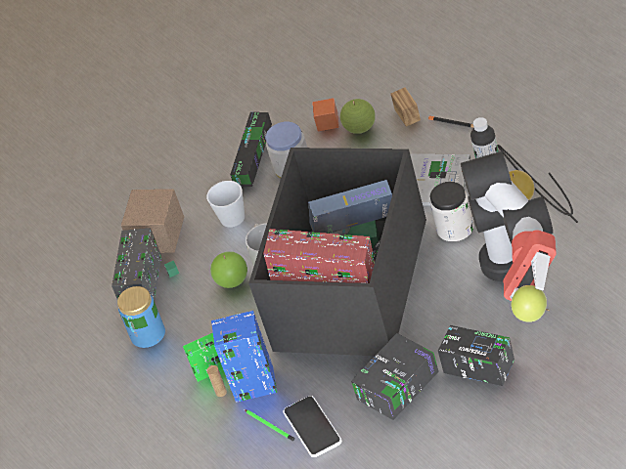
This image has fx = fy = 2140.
the box at <395, 376> distance from viewpoint	4.28 m
d(the spot at <279, 290>, the box at <395, 376>)	0.29 m
real distance the spot at <176, 228> to the spot at <149, 392>	0.44 m
camera depth of the spot at <279, 290>	4.31 m
the spot at <609, 172> depth (from camera)	4.62 m
the spot at <362, 114> range from camera	4.81 m
the spot at <609, 172> ↔ the spot at <578, 208> distance	0.12 m
Distance (the spot at <583, 58>, the spot at <362, 114>)	0.53 m
